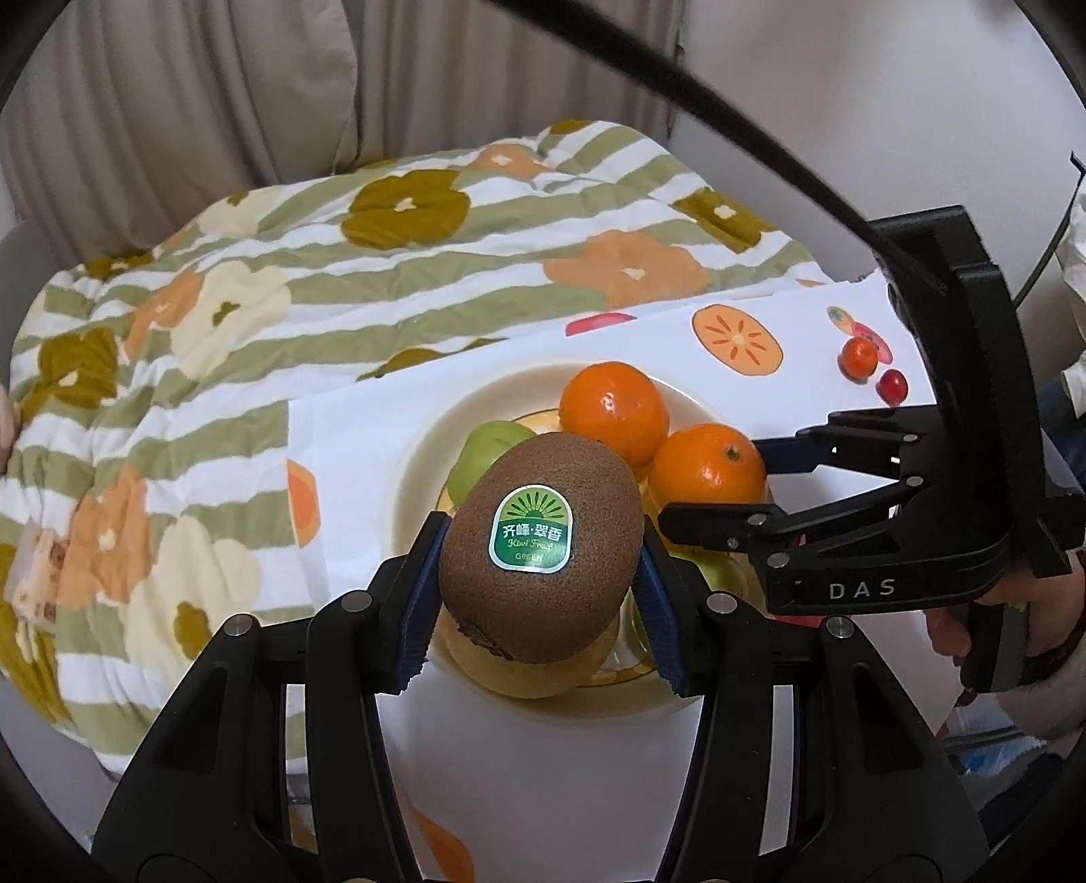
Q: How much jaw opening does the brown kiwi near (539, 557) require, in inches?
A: Roughly 1.8 in
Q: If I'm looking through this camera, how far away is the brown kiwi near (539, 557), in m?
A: Roughly 0.085 m
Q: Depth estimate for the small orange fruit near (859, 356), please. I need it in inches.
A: Roughly 11.5 in
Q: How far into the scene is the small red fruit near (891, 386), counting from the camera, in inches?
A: Roughly 11.2 in
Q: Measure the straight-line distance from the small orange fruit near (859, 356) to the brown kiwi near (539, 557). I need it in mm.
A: Roughly 363 mm
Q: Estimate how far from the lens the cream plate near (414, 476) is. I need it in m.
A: Roughly 0.205 m
